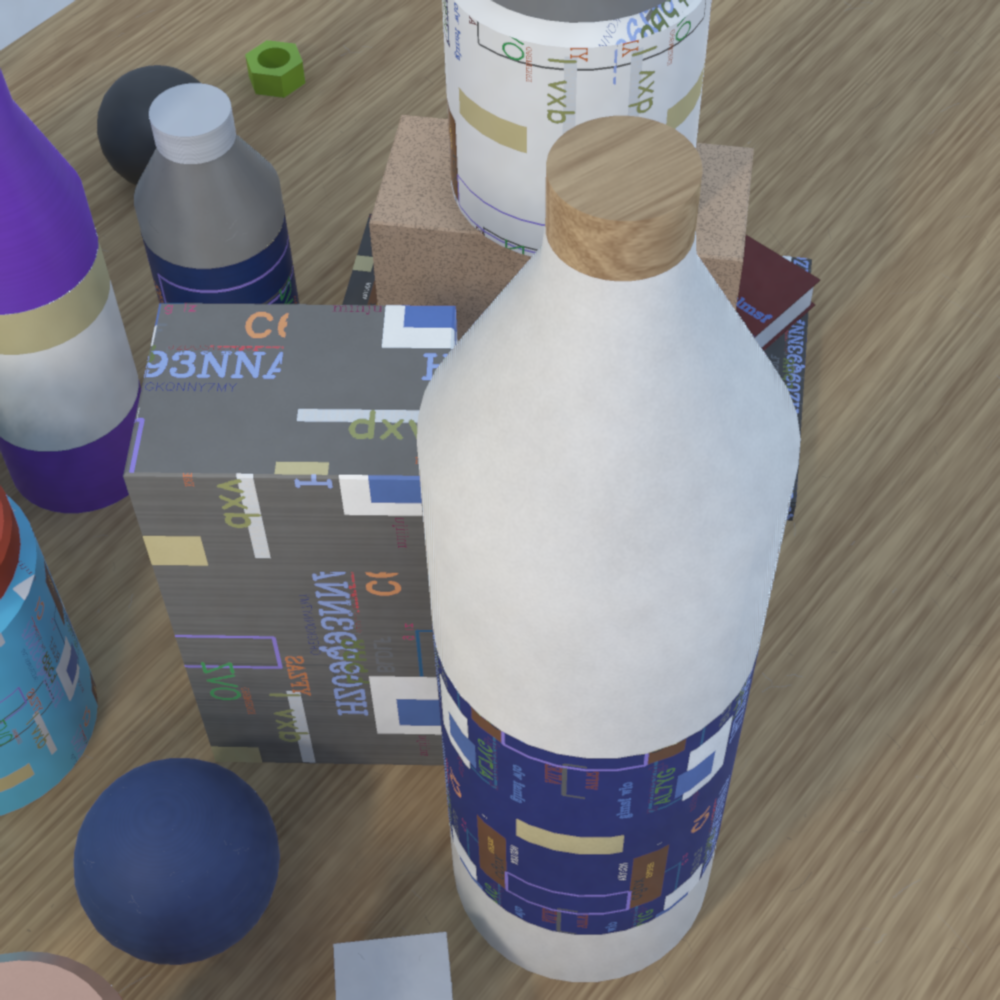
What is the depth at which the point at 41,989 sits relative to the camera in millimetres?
409

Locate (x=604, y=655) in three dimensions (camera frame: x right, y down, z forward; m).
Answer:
(0.024, 0.035, 0.370)

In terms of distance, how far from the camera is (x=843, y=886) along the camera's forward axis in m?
0.55

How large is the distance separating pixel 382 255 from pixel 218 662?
17.6cm

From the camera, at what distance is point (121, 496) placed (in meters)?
0.65

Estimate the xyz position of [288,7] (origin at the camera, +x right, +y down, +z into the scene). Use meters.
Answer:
(-0.110, -0.257, 0.848)

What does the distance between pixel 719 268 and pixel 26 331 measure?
9.77 inches

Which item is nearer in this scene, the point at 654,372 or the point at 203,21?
the point at 654,372

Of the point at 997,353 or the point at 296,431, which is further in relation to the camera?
the point at 997,353

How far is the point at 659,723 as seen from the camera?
400mm

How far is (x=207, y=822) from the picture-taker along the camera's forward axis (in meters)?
0.50

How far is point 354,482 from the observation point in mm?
449

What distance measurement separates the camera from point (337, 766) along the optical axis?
1.910ft

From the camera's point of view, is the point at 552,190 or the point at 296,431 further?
the point at 296,431

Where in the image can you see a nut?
[275, 68]

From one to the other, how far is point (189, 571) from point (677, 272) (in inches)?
8.68

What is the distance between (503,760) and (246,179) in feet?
0.93

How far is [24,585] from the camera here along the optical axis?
0.51 meters
